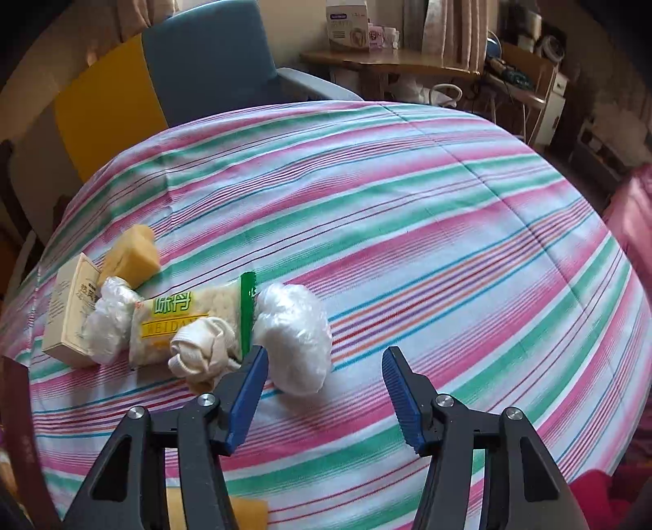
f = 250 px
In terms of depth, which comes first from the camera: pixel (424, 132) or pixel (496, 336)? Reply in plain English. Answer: Pixel (496, 336).
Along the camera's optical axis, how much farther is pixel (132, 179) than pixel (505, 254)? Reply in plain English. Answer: Just about 6.2 cm.
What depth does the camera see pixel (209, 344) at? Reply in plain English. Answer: Looks like 11.4 cm.
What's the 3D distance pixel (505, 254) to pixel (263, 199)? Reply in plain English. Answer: ~22.9 cm
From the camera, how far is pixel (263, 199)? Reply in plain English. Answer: Maybe 22.8 cm.
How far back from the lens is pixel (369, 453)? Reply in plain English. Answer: Depth: 11.7 cm.
